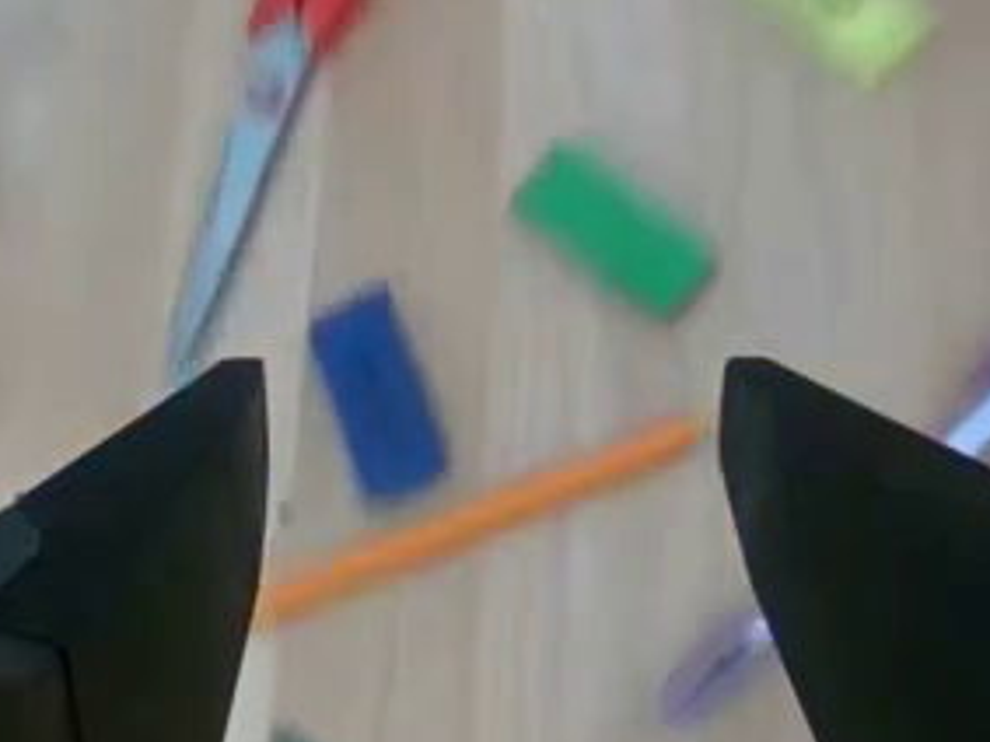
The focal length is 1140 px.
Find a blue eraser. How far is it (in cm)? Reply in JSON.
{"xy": [379, 390], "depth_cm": 26.2}
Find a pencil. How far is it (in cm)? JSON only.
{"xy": [477, 519], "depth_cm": 24.5}
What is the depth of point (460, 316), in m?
0.267
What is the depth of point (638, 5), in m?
0.277
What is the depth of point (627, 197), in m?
0.257
